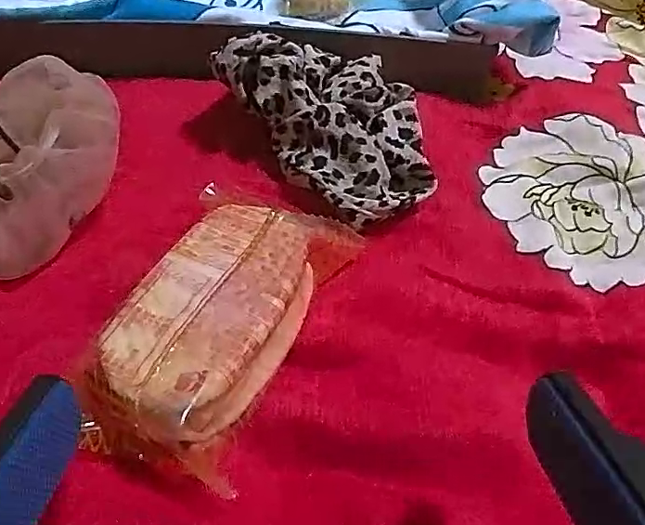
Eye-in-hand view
Q1. Verify: the spot at <621, 266> has smaller depth from the camera than the spot at <513, 74>.
A1. Yes

Q2. Verify: the spot at <626, 425> has smaller depth from the camera than the spot at <340, 98>.
A2. Yes

Q3. Verify: the spot at <610, 467> has smaller depth from the camera than the spot at <267, 111>.
A3. Yes

